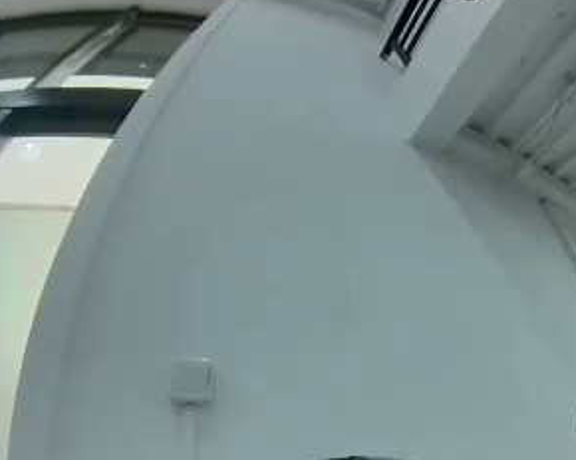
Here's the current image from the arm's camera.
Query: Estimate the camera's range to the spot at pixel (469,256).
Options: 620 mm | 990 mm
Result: 990 mm
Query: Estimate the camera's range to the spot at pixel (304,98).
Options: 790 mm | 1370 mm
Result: 1370 mm
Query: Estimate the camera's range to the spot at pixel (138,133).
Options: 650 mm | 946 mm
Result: 946 mm
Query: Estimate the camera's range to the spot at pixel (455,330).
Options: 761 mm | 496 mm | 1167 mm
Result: 761 mm
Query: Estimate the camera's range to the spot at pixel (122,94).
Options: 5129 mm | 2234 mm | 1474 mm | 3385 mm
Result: 1474 mm
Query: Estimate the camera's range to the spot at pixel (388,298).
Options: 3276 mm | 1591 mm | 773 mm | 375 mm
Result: 773 mm
